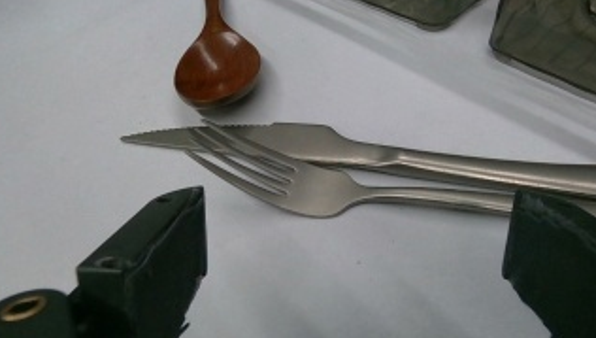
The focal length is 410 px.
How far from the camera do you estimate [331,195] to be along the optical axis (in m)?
0.152

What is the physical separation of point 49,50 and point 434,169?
0.238m

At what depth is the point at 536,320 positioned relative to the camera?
0.377 ft

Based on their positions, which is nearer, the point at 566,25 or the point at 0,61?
the point at 566,25

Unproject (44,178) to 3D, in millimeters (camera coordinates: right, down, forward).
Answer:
(-112, 4, 184)

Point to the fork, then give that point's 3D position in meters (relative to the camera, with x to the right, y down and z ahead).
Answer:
[312,184], at (0.006, 0.006, 0.156)

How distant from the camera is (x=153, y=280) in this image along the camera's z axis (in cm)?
6.8

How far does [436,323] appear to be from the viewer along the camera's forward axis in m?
0.119

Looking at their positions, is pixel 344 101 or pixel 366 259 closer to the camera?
pixel 366 259

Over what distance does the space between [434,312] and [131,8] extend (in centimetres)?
26.1

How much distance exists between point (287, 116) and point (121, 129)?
0.261 ft

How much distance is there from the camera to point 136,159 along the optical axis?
182 mm

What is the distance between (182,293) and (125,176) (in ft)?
0.364

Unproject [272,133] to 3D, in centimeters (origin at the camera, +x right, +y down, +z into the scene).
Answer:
(-1.1, -1.5, 17.8)

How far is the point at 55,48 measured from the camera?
25.6 centimetres

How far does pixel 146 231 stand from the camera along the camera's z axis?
0.073m

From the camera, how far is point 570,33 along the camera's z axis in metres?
0.156

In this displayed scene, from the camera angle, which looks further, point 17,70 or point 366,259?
point 17,70
